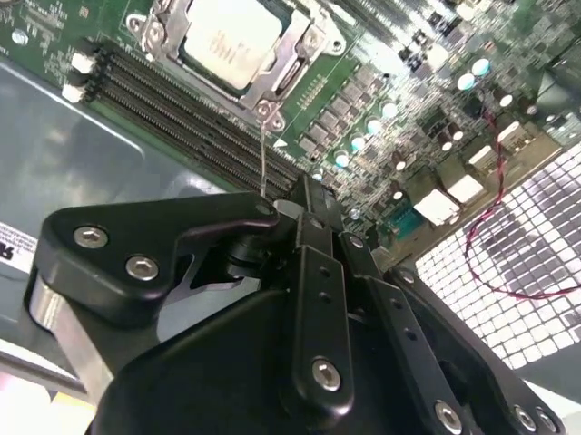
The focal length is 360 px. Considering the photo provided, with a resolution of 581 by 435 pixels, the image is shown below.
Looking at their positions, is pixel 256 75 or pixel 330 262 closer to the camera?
pixel 330 262

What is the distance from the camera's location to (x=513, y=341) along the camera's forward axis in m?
0.153

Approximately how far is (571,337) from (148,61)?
24.3cm

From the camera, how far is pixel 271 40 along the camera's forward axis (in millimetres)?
188

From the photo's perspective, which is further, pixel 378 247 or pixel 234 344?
pixel 378 247

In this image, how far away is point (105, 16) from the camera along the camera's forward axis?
7.64 inches

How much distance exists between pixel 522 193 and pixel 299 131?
5.08 inches

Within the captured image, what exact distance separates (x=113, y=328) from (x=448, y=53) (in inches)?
7.33

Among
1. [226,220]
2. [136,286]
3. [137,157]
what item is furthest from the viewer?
[137,157]

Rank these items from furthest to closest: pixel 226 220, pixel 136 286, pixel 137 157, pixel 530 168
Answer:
pixel 137 157, pixel 530 168, pixel 226 220, pixel 136 286

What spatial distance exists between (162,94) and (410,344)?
19.9 cm

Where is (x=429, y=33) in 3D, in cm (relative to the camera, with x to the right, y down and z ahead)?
(7.1, -9.3, 18.0)

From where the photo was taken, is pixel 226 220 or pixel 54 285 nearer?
pixel 54 285

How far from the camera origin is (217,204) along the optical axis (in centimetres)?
10.1

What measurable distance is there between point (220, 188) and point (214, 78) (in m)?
0.077

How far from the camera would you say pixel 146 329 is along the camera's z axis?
70mm

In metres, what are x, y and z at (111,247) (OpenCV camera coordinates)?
(-0.035, 0.006, 0.071)

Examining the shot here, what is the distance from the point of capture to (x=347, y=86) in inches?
7.85

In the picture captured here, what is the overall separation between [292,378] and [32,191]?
0.169 m

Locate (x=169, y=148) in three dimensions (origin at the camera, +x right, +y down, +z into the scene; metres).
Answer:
(-0.080, -0.045, 0.238)

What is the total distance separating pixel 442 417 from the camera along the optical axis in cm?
6.4

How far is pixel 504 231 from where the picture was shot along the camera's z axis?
0.184 m

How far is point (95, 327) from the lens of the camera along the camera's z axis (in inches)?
2.59
